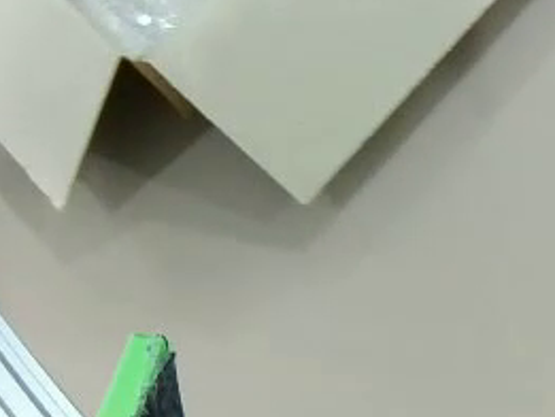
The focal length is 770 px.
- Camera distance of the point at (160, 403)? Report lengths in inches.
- 5.1 inches
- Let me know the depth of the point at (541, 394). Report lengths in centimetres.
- 42.1 centimetres
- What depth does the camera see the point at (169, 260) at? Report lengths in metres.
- 0.512 metres
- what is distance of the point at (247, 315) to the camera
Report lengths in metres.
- 0.486 metres
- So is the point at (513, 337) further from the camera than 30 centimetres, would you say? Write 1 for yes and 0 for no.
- 1
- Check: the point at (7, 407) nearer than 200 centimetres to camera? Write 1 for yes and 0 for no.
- 1
